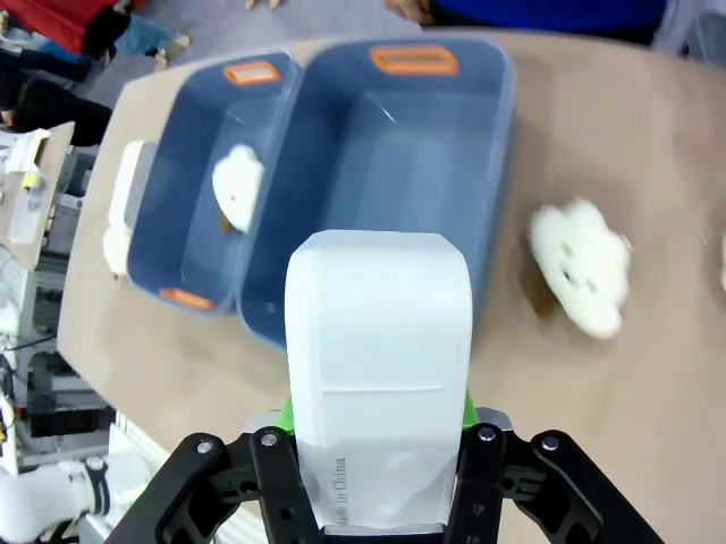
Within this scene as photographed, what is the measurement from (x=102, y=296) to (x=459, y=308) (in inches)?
28.23

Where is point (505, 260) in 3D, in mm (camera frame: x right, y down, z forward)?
(125, -17, 347)

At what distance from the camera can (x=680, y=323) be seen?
0.886ft

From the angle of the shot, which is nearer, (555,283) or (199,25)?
(555,283)

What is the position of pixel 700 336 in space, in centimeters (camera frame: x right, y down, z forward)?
(28.3, 4.8, 25.9)

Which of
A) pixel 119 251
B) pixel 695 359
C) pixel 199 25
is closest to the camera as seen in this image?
pixel 695 359

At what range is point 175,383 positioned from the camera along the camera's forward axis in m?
0.506

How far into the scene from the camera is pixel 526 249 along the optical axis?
340 millimetres

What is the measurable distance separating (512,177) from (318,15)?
6.157ft

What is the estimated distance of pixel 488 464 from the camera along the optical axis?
9.0 centimetres

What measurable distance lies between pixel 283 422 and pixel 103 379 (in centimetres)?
65.7

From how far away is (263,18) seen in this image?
6.301 feet

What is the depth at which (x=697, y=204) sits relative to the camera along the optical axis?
27.2 centimetres

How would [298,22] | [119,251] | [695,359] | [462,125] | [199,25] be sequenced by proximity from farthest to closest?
[199,25] > [298,22] > [119,251] > [462,125] > [695,359]

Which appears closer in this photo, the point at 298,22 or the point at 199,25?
the point at 298,22

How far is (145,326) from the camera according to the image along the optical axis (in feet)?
1.810

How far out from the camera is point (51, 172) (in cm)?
124.6

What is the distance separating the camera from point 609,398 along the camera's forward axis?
0.290 meters

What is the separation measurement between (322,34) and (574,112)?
5.693ft

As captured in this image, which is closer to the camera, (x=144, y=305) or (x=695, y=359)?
(x=695, y=359)

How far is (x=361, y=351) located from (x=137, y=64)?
3338mm

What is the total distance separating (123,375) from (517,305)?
0.582m

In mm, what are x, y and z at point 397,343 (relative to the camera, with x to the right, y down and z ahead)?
(8, 16, 99)
